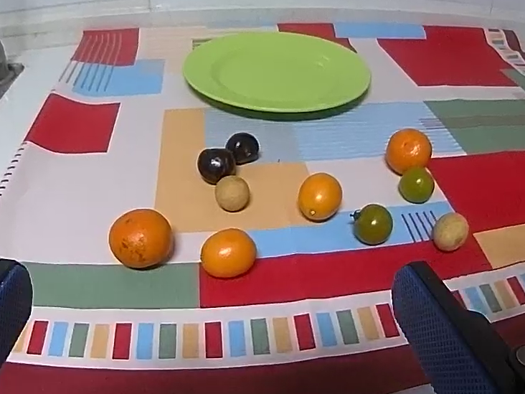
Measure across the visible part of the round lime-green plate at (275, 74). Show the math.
True size ≈ 21.8 cm
Opposite edges: (183, 64), (371, 83)
Apparent size = √((371 − 183)² + (83 − 64)²) = 189 px
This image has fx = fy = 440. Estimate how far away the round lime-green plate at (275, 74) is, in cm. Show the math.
Depth = focal length × true size ÷ apparent size = 440 × 21.8 ÷ 189 = 50.8 cm
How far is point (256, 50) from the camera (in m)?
0.571
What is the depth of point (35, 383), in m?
0.208
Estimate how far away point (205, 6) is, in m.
0.638
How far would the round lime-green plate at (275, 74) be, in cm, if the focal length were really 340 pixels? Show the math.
Depth = focal length × true size ÷ apparent size = 340 × 21.8 ÷ 189 = 39.2 cm
